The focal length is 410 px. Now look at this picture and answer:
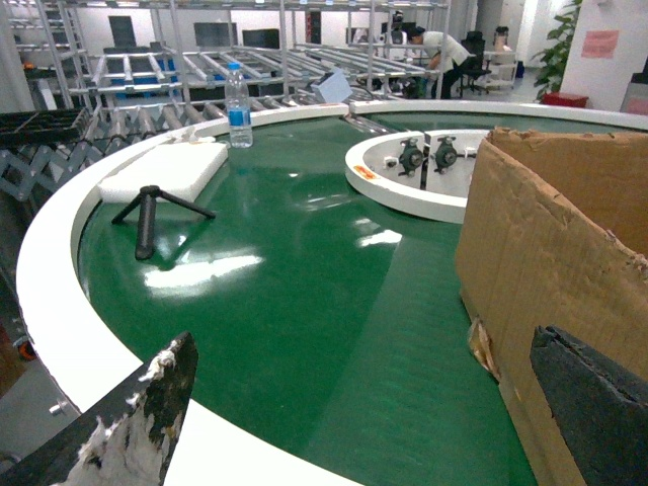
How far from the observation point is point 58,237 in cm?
60.4

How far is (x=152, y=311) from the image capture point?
1.616ft

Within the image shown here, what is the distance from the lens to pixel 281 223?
0.708 metres

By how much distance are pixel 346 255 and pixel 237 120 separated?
654mm

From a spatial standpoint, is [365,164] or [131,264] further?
[365,164]

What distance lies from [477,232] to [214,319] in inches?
12.17

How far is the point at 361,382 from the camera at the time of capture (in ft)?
1.281

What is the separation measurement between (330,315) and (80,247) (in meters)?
0.433

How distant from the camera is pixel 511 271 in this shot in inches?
13.29

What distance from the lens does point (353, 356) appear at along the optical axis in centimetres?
42.0

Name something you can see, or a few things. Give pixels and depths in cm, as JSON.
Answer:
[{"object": "white foam slab", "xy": [167, 167], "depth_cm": 87.5}]

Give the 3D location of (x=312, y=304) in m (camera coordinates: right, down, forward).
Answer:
(-0.027, 0.065, 0.503)

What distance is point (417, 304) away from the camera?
49.8cm

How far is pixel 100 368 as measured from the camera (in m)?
0.366

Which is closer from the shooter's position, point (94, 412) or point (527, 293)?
point (94, 412)

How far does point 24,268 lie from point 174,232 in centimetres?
21.3

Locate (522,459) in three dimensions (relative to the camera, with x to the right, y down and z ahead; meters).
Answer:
(0.147, 0.163, 0.318)

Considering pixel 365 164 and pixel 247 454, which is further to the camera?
pixel 365 164
